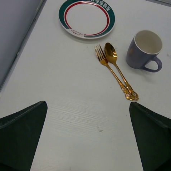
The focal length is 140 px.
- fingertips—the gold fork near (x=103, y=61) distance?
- ~12.4 in.
